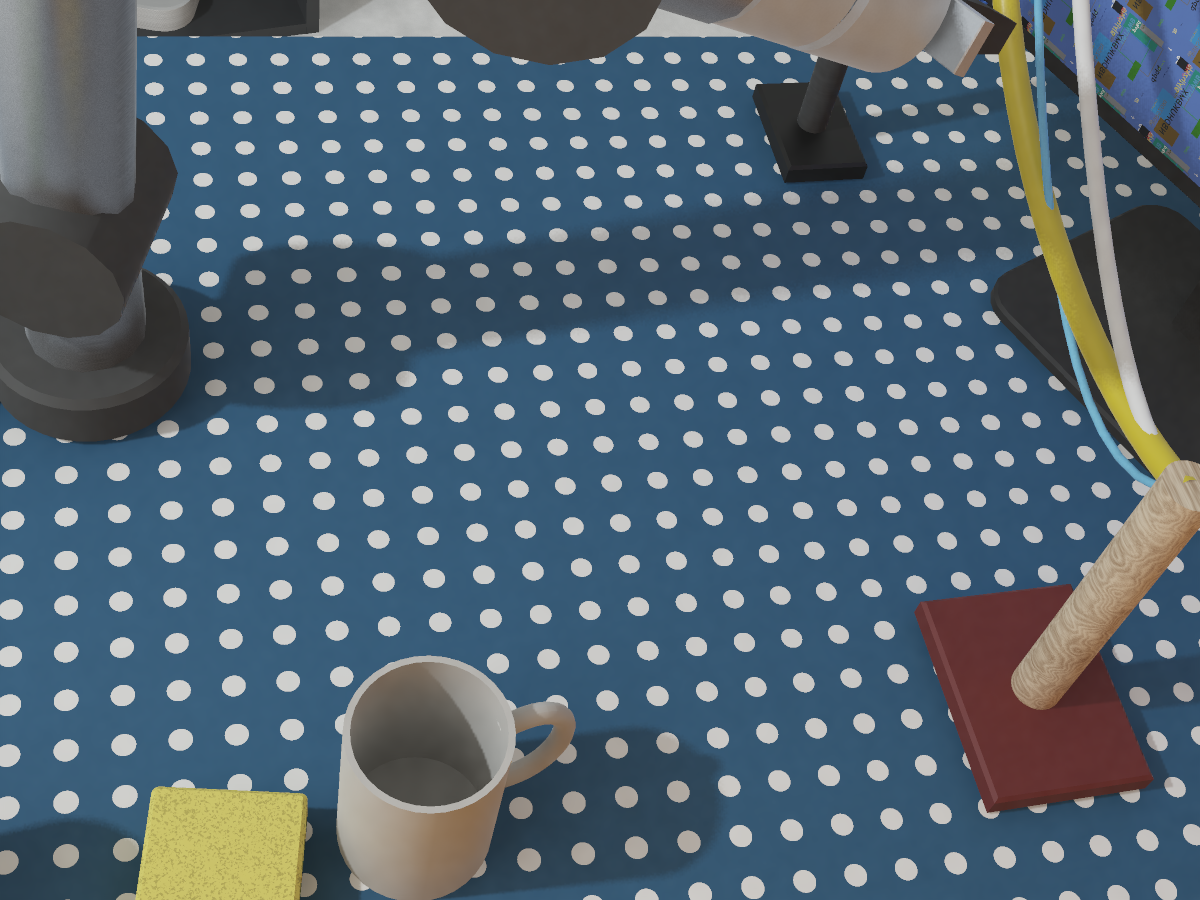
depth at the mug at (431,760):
31 inches.
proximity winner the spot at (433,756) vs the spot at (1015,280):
The spot at (433,756).
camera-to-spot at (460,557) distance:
34 inches.
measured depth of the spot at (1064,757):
33 inches.
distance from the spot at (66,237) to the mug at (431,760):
12 inches.
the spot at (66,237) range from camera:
30 inches.
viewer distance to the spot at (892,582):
35 inches.
